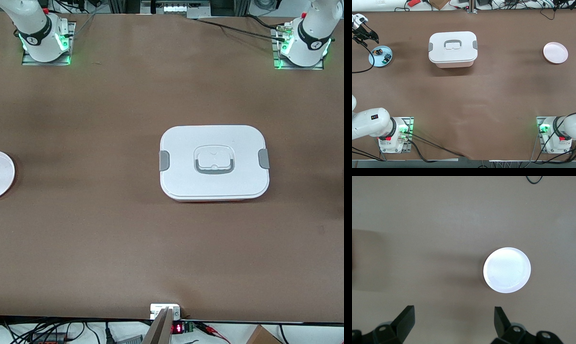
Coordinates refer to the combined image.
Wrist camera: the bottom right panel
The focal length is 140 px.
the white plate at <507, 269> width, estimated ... 0.19 m.
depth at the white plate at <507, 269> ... 0.54 m.
